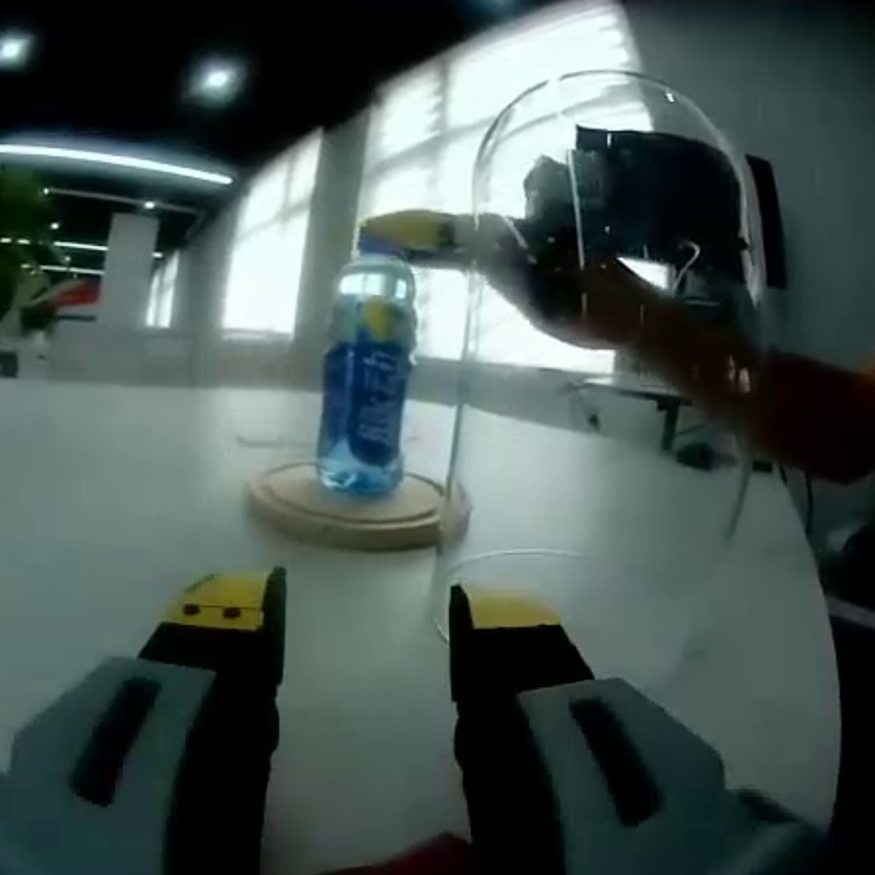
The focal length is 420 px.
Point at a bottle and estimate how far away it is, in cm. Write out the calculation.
Position in the image: (366, 370)
Endpoints: (325, 360), (411, 369)
Apparent size = √((411 − 325)² + (369 − 360)²) = 86 px
Actual size ≈ 6.5 cm
Distance = focal length × actual size ÷ apparent size = 420 × 6.5 ÷ 86 = 31.7 cm
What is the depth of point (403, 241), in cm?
28.0
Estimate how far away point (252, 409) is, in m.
0.830
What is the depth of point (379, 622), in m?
0.179
